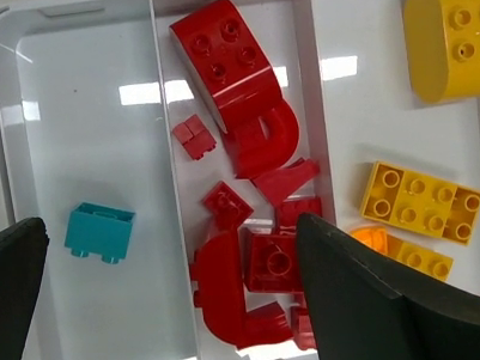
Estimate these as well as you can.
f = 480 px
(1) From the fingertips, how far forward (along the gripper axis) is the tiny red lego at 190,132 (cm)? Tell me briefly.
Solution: Something like 9.5 centimetres.
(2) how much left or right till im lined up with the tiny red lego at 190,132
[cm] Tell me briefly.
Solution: Roughly 0.8 centimetres to the right.
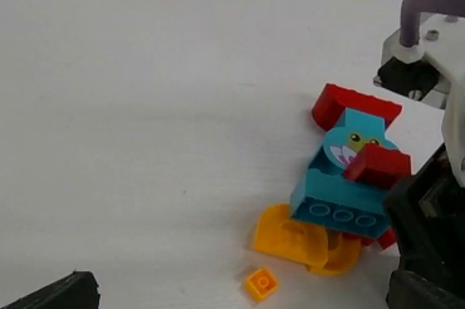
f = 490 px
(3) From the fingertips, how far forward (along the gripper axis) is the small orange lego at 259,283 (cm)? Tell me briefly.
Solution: Something like 8.1 centimetres.
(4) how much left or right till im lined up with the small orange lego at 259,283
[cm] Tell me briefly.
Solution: Roughly 0.7 centimetres to the right.
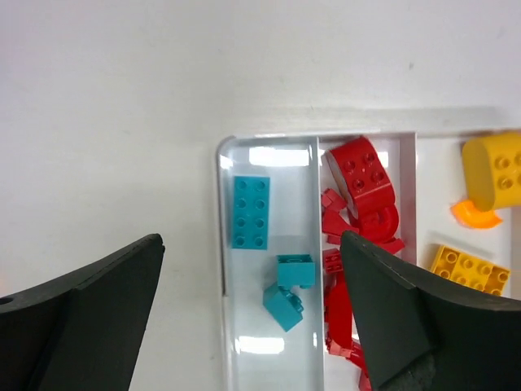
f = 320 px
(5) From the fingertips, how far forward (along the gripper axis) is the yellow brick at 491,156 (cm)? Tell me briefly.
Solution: Something like 10.6 centimetres.
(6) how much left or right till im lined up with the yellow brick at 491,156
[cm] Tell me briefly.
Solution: Roughly 18.8 centimetres to the right.
